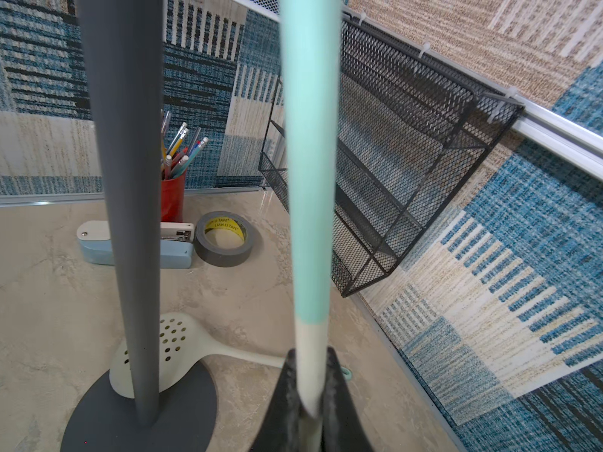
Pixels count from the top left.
Question: depth of the spot at pixel <496, 76>
Use mm. A rough figure will do.
Answer: 318

Question: whether the spot at pixel <210, 244> is farther from the viewer than the spot at pixel <595, 289>
Answer: Yes

Question: What's the 3D distance the spot at pixel <270, 296> to the spot at pixel <132, 237> (mm)? A rough figure will do.
Answer: 353

Question: Estimate depth: the spot at pixel <270, 296>. Use mm. A rough figure will do.
Answer: 449

Question: In this picture, how far from the camera is the spot at pixel <200, 416> (mm)? A rough figure will do.
Answer: 299

Question: Estimate the distance from the camera to the spot at pixel <99, 138>. Use mm. A rough figure will do.
Answer: 89

Question: 50mm — is the spot at pixel <132, 237> closer than that to the camera?
Answer: No

